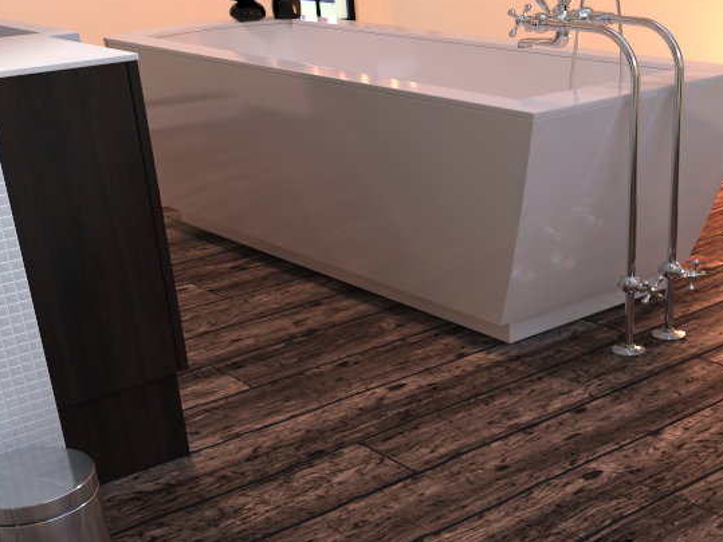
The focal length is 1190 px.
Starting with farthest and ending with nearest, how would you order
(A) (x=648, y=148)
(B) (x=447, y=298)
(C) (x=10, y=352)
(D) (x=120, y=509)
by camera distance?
1. (B) (x=447, y=298)
2. (A) (x=648, y=148)
3. (D) (x=120, y=509)
4. (C) (x=10, y=352)

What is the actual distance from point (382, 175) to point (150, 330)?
0.92 m

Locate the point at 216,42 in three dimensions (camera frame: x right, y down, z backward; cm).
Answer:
(-51, -82, -447)

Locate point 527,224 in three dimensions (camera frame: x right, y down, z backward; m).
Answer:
(0.39, -0.11, -2.78)

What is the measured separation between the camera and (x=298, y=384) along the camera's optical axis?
9.65 feet

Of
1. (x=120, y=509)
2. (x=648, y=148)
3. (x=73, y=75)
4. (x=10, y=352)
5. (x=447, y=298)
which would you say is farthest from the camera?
(x=447, y=298)

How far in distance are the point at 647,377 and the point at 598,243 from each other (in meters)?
0.39

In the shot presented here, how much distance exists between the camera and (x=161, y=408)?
2.55 m

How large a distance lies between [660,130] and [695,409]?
2.36 feet

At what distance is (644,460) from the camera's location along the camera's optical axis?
2429 millimetres

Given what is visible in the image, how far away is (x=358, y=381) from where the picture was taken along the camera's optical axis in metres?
2.93

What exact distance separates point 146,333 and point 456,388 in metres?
0.78

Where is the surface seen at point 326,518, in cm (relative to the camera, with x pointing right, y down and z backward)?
(-7, 48, -230)

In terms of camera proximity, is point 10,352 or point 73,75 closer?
point 10,352

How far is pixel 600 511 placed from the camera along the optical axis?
2.24 m

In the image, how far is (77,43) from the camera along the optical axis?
2483mm

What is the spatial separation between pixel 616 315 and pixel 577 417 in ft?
2.20

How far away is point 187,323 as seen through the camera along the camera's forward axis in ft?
11.2

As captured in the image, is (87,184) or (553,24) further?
(553,24)

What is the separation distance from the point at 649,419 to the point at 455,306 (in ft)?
2.22

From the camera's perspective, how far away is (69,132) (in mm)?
2264

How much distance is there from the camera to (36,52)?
7.78 feet
